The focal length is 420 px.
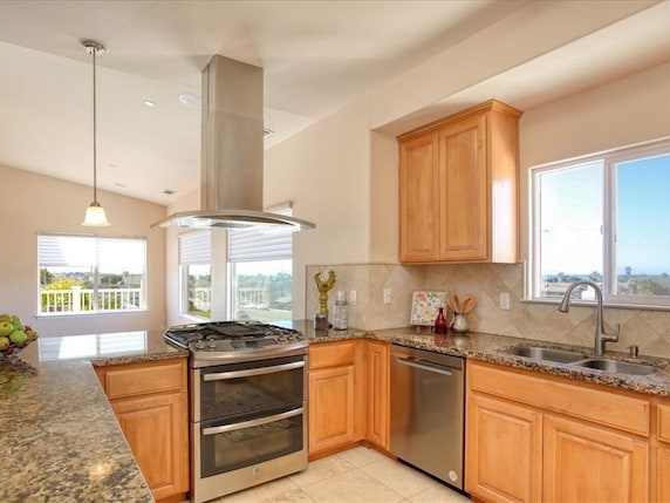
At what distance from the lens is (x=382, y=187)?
3.22 metres

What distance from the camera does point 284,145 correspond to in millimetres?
4230

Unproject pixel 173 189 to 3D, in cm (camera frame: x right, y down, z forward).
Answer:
(-251, -96, 643)

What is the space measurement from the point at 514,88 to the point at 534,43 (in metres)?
0.35

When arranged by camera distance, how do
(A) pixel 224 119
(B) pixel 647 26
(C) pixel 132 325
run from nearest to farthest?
(B) pixel 647 26, (A) pixel 224 119, (C) pixel 132 325

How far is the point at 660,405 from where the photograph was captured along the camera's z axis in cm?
164

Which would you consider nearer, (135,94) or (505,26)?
(505,26)

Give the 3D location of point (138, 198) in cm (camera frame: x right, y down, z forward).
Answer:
(-355, -95, 745)

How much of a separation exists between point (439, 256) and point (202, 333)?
1685 mm

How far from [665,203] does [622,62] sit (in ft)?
2.52

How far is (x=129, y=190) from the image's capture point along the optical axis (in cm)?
697

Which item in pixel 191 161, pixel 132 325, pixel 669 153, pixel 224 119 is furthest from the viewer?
pixel 132 325

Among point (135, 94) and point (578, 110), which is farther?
point (135, 94)

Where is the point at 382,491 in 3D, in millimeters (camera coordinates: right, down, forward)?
(277, 1410, 2446)

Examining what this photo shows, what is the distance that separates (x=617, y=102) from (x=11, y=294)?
7842 millimetres

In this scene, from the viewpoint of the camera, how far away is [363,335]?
2.98 m

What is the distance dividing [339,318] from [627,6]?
7.88 ft

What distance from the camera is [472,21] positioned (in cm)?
225

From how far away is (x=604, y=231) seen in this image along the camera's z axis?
2.46 metres

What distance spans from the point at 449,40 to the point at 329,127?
136 centimetres

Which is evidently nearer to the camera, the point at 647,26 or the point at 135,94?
the point at 647,26

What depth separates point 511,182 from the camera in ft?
9.05

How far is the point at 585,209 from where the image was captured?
259 centimetres
